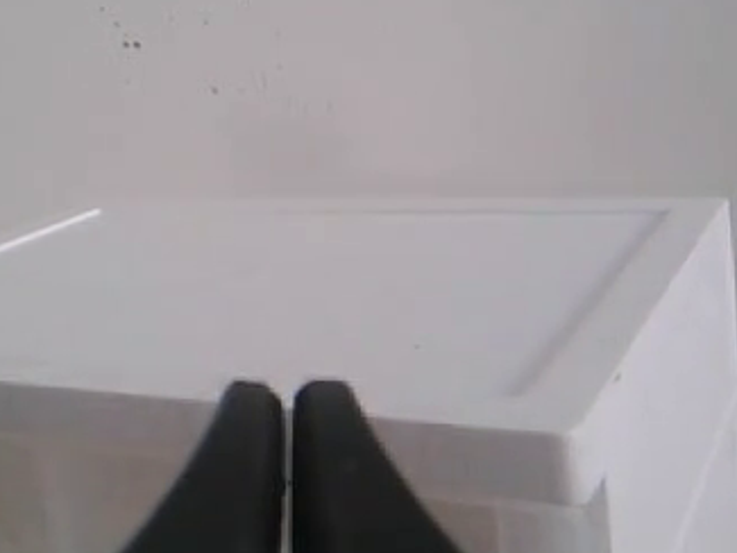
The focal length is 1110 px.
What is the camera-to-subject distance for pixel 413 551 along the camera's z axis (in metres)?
0.085

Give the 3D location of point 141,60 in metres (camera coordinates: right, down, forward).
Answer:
(-0.157, -0.150, 0.759)

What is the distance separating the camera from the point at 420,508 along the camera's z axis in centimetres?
9.1

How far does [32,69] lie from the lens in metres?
0.796

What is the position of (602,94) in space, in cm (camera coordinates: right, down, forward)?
(13.5, -10.6, 64.8)

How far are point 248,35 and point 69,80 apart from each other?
15.3 centimetres

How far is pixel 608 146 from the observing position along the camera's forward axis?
0.655m

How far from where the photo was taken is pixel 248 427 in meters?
0.105

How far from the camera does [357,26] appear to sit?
69.1cm

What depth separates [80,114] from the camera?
79.2 centimetres

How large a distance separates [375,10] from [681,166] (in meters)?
0.204

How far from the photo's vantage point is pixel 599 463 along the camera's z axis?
0.967 ft

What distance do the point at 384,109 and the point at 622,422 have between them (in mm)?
412

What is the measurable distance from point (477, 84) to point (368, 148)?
3.30 inches

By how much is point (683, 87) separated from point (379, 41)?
18.3cm

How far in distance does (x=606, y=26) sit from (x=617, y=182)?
91mm

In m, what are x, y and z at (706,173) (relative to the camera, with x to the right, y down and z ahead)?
(0.189, -0.059, 0.639)

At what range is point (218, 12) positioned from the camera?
28.55 inches
